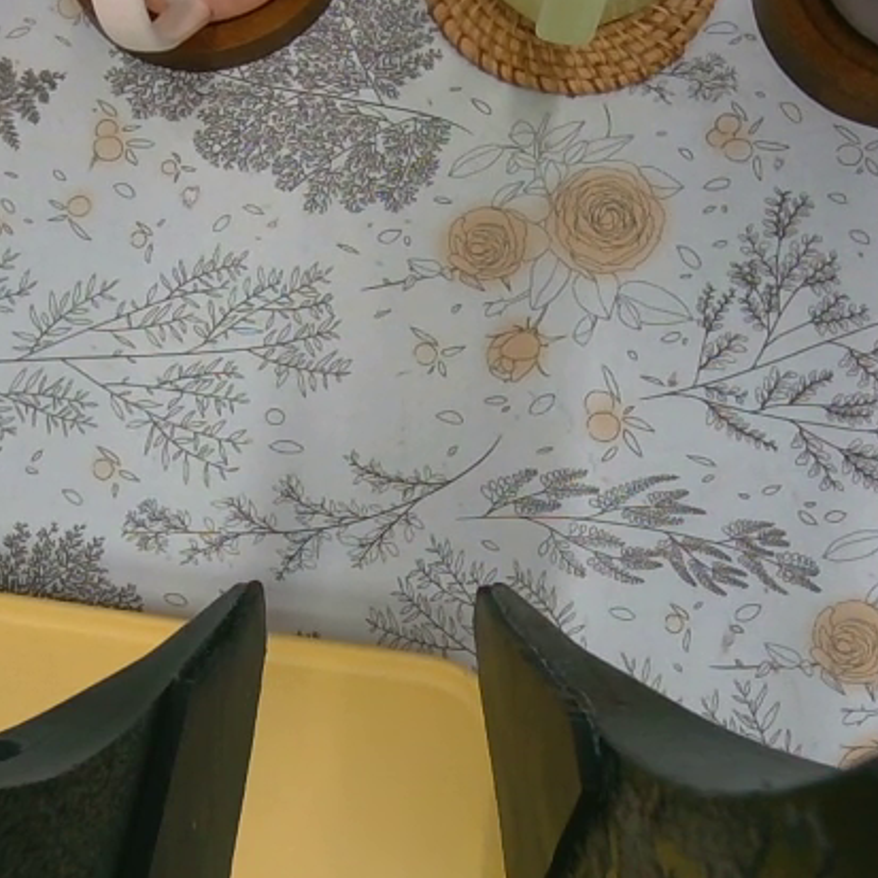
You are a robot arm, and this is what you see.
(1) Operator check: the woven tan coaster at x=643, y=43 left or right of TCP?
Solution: right
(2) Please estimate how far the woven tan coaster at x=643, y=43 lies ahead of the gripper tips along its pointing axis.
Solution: ~0.220 m
